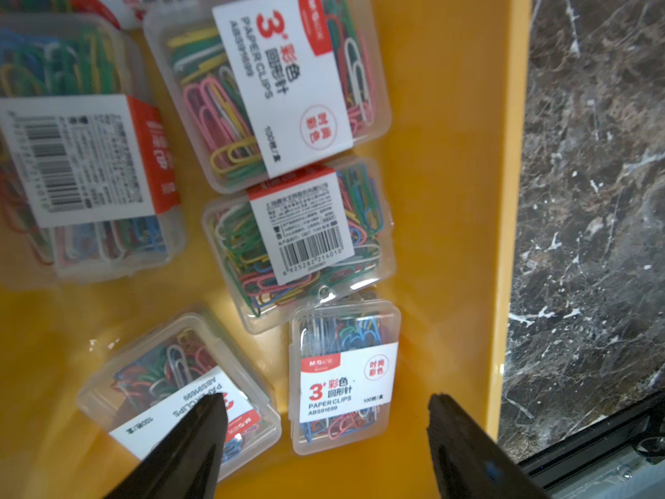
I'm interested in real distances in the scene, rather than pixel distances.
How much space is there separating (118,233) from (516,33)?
122mm

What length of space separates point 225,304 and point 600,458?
38.4 cm

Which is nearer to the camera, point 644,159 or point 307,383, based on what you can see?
point 307,383

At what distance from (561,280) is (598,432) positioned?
180 mm

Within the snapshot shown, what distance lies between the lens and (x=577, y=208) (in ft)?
0.596

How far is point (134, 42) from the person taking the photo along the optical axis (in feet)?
0.268

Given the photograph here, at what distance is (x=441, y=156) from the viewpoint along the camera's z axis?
0.093 metres

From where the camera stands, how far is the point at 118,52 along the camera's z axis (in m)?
0.077

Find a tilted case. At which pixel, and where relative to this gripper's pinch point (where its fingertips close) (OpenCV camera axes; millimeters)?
(172, 389), offset (-60, 0, 11)

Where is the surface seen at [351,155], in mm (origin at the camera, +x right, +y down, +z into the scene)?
(7, -34, 109)

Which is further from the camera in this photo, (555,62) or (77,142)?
(555,62)

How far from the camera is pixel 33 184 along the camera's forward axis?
76 millimetres

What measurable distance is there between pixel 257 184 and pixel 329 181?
2.6 cm

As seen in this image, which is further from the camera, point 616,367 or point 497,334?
point 616,367

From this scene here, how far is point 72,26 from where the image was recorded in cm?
7.3

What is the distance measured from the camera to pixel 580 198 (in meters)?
0.180

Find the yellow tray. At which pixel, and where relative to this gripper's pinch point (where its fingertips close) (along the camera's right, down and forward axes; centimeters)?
(469, 195), offset (4.4, -6.6, -0.9)

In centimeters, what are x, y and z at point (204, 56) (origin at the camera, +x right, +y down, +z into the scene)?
(-3.8, -5.3, 8.1)

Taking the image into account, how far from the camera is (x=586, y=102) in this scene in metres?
0.161
